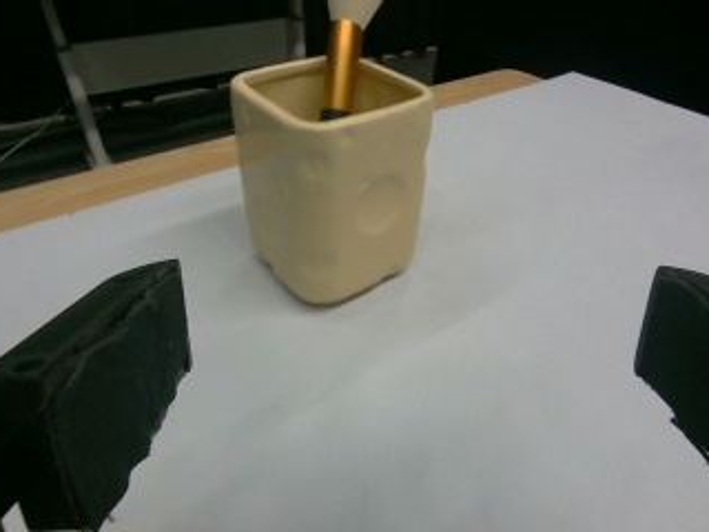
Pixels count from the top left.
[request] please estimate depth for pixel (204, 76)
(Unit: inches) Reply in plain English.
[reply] From the lens, pixel (204, 76) is about 66.6 inches away.
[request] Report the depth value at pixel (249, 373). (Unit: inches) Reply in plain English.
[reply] Measured from the camera, pixel (249, 373) is 9.5 inches away.
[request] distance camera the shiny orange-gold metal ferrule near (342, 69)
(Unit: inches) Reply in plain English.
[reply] The distance from the camera to the shiny orange-gold metal ferrule near (342, 69) comes out to 10.3 inches.
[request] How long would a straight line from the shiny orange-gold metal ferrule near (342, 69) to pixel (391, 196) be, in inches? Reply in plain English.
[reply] From the shiny orange-gold metal ferrule near (342, 69) to pixel (391, 196) it is 3.0 inches.
